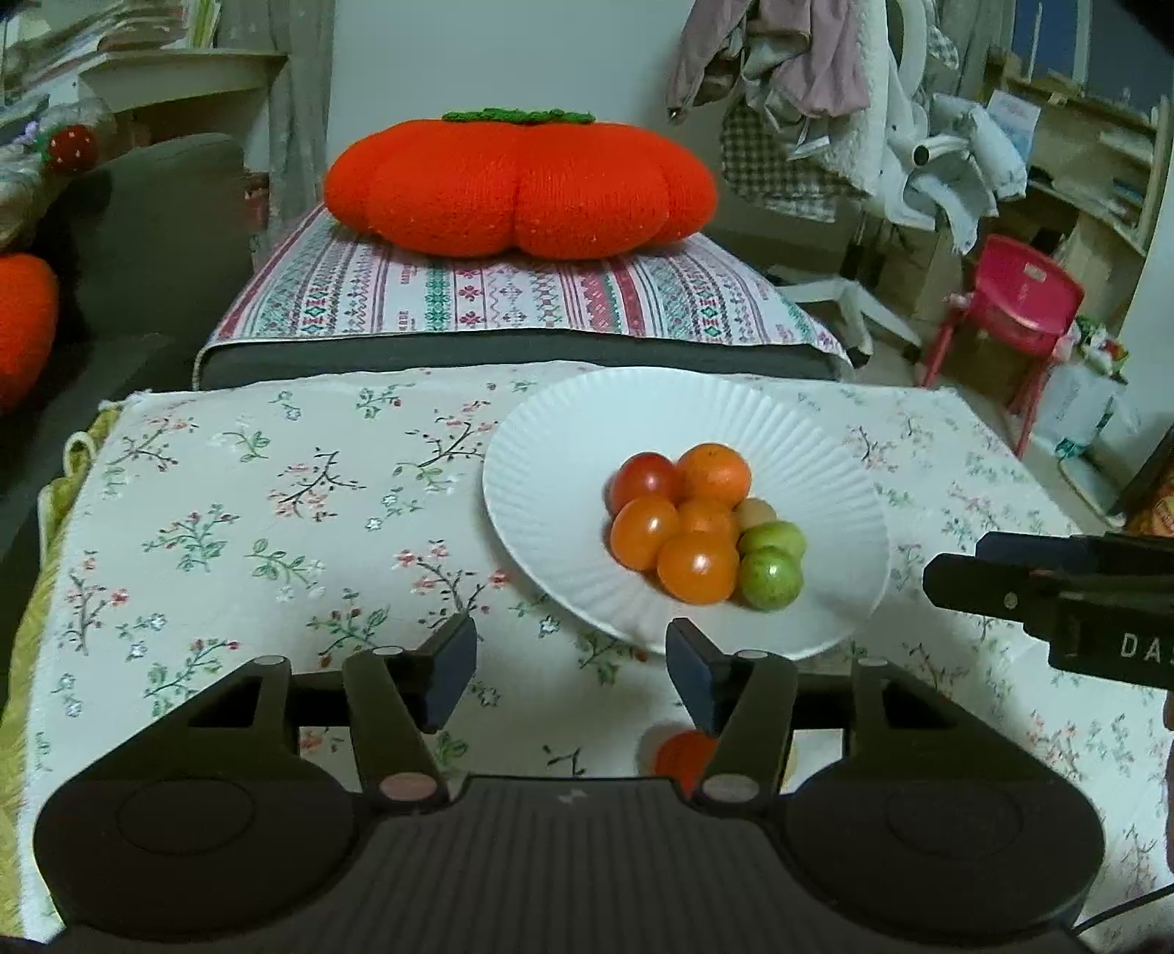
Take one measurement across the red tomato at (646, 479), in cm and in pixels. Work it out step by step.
Real size ≈ 3.6 cm
Edges: (609, 487), (679, 473)
Apparent size = √((679 - 609)² + (487 - 473)²) = 71 px
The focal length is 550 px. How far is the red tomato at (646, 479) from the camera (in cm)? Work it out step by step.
Distance from the camera = focal length · real size / apparent size = 550 · 3.6 / 71 = 27.9 cm
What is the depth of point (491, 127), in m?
0.373
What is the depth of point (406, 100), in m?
1.377
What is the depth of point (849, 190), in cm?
93.4
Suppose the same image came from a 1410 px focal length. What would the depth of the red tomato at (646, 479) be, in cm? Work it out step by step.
Distance from the camera = focal length · real size / apparent size = 1410 · 3.6 / 71 = 71.5 cm
